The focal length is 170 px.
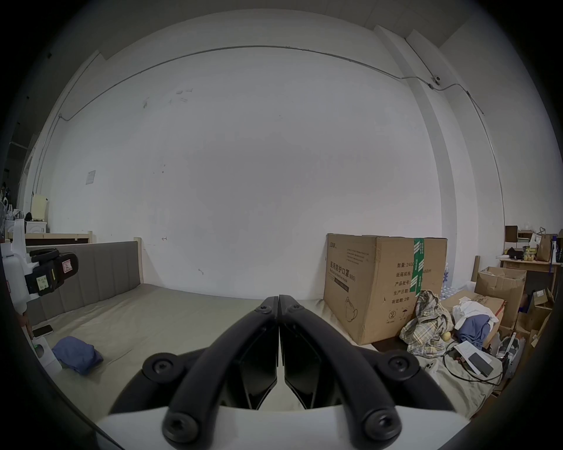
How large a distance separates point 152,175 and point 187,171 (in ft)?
1.220

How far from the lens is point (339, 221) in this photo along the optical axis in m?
1.206

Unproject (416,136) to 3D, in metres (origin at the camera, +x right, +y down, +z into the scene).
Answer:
(1.521, -1.005, 1.295)

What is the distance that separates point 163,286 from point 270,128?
61.84 inches

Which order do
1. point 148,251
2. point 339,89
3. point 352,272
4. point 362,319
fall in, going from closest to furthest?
1. point 362,319
2. point 352,272
3. point 148,251
4. point 339,89

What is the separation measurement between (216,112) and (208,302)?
4.991 feet

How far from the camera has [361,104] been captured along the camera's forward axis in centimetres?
125.2

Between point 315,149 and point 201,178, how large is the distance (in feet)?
3.006

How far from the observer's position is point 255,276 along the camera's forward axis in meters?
1.155

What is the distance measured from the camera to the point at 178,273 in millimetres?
1116

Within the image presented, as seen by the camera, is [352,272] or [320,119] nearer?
[352,272]

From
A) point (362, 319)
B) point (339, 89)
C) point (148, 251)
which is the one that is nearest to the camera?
point (362, 319)

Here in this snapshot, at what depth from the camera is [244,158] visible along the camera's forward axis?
1.174m

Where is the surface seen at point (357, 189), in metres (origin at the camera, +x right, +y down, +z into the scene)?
(0.607, -0.288, 1.220)

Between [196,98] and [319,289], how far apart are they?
2.040 m

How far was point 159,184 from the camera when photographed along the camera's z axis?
112.3 cm

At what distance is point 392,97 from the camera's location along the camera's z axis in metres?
1.290

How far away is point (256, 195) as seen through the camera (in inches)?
46.17

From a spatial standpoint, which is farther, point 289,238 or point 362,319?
point 289,238

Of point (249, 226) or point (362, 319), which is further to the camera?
point (249, 226)

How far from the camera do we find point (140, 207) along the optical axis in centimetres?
110.4

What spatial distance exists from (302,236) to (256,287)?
1.660 ft

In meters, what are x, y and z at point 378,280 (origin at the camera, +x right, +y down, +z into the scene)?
(0.394, 0.225, 0.582)
